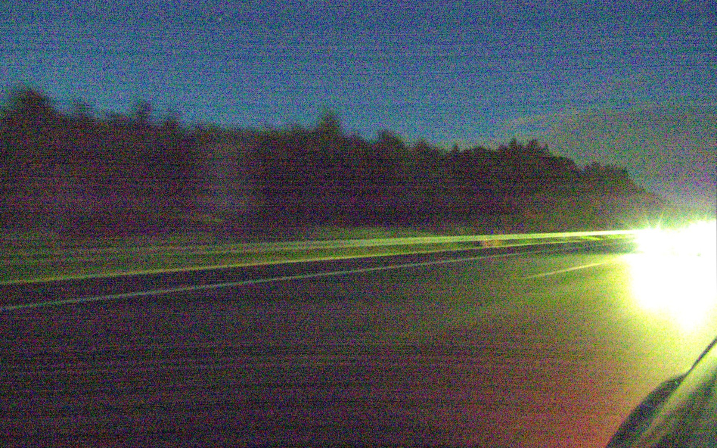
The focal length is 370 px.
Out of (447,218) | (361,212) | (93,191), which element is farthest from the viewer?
(447,218)

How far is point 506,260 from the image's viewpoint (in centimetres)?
1429

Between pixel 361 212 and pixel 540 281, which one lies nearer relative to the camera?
pixel 540 281

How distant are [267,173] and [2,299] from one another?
21.0 m

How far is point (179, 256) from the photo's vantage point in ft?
38.7

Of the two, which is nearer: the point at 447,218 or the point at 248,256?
the point at 248,256

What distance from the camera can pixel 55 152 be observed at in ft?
80.5

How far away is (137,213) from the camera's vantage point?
22205 millimetres

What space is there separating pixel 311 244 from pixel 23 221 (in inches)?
578

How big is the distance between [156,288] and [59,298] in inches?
66.1

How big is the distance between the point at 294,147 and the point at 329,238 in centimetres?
1904

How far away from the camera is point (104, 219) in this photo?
21.0m

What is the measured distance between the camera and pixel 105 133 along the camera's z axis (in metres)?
28.2

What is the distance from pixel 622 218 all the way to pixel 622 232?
18869 millimetres

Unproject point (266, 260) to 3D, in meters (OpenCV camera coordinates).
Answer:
(-3.14, 1.41, 13.30)

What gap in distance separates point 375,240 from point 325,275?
22.7ft

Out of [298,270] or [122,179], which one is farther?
[122,179]

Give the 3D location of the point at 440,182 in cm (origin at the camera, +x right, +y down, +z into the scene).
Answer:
(834, -345, 3572)

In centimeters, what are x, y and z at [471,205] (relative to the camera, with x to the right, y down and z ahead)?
(1347, -157, 4224)

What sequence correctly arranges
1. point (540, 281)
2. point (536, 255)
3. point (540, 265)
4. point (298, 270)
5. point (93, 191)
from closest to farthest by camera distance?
point (540, 281) < point (298, 270) < point (540, 265) < point (536, 255) < point (93, 191)

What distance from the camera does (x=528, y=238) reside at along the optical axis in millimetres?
27015

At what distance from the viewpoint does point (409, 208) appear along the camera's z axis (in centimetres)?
4211

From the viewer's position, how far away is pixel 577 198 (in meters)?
54.5
